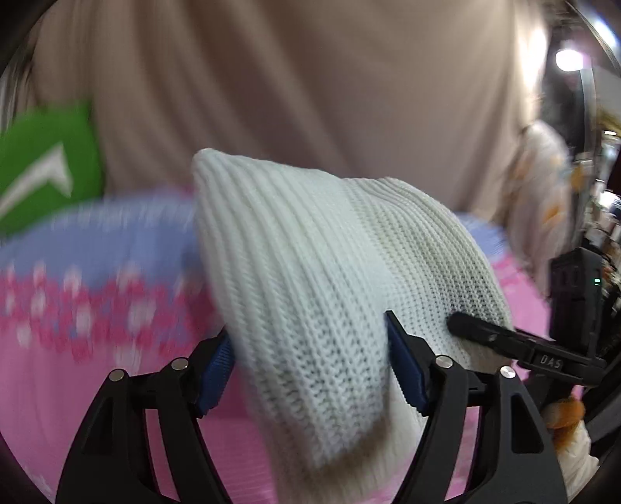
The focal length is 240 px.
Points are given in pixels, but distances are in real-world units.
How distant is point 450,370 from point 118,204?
486mm

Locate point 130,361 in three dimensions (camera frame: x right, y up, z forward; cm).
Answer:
(-17.6, -10.9, 16.9)

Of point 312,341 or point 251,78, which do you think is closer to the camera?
point 312,341

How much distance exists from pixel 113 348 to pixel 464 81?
787 millimetres

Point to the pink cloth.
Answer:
(93, 386)

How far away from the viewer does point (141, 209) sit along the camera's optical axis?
0.318 m

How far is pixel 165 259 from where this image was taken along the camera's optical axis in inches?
10.76

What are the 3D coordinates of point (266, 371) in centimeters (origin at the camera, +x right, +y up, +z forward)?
(-1.8, -5.0, 9.1)

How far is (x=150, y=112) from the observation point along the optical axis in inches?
12.60

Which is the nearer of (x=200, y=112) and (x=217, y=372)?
(x=217, y=372)

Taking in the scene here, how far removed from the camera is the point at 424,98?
1.244ft

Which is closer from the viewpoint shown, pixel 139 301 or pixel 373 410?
pixel 373 410

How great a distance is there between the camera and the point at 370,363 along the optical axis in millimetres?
95

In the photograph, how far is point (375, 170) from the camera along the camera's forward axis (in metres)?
0.509

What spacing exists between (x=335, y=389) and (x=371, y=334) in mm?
30

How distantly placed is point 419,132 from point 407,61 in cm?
17.0

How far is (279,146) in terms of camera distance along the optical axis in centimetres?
45.1

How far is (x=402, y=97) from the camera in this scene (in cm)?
37.1
